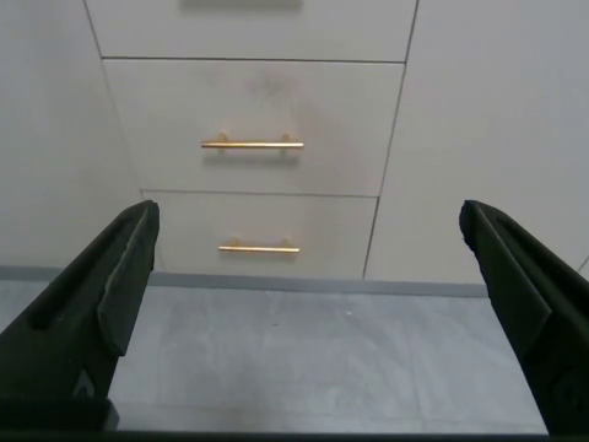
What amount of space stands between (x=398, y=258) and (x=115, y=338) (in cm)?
70.2

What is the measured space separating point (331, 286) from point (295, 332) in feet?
0.424

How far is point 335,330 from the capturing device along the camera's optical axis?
0.836 metres

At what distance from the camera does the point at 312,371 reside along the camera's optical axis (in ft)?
2.550

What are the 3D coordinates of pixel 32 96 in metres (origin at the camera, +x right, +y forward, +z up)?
(-0.372, 0.560, 0.177)

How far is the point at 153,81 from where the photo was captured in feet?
1.765

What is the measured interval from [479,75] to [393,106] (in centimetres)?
11.1

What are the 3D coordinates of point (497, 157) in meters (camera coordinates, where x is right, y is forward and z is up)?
(0.300, 0.604, 0.094)

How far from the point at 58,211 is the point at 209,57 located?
41.8 cm

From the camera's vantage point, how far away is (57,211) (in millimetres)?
711

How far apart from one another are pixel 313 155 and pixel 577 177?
15.97 inches

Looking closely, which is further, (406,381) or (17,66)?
(406,381)

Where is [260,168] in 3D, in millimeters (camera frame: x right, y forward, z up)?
(-53, 627, 81)

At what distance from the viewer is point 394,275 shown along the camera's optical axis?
78.7 cm

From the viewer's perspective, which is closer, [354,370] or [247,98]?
[247,98]

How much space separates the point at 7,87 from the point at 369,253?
62.6 cm

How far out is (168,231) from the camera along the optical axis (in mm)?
726

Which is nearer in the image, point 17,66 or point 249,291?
point 17,66

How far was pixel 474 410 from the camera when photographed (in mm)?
736

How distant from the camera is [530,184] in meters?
0.636

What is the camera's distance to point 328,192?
0.654 meters
